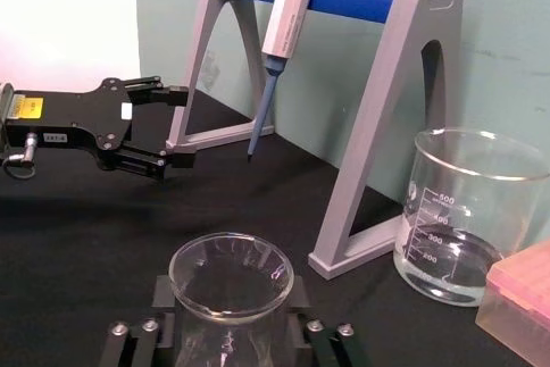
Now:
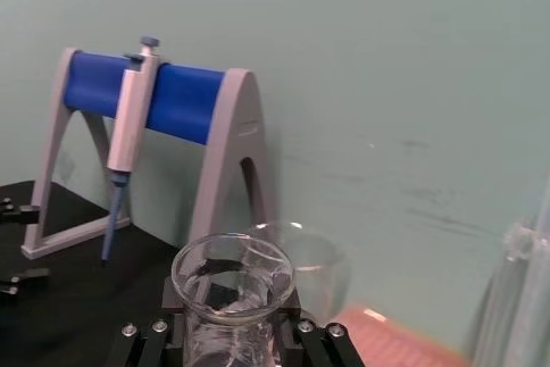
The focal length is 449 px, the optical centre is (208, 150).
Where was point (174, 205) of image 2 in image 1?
[325, 112]
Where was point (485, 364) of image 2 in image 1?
out of view
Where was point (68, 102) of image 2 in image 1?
out of view
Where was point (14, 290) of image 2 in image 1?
[161, 162]
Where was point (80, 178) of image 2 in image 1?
[224, 85]
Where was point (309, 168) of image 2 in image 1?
[514, 65]
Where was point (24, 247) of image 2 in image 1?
[168, 141]
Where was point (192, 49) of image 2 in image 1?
out of view
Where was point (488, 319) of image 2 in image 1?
out of view
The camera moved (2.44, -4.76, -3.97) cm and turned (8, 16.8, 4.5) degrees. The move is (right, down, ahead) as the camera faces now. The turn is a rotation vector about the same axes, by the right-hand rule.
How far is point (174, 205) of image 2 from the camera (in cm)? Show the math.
Match in image 1: (325, 112)
Lens distortion: small
Corrected for the turn = (325, 112) rotated by (-8, -16.8, -4.5) degrees = (190, 172)
Shift in y = 172 - 205 = -33 px
Pixels from centre = 172 - 150 = 22 px
Depth = (focal length * move down - pixels from centre * move ahead) / shift = (449 * (-4.76) - 22 * (-3.97)) / (-33) = (-2137.24 - (-87.34)) / (-33) = -2049.9 / (-33) = 62.1 cm
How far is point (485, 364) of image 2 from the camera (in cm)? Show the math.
Match in image 1: out of view, so can't triangulate
Estimated depth ≈ 35.9 cm
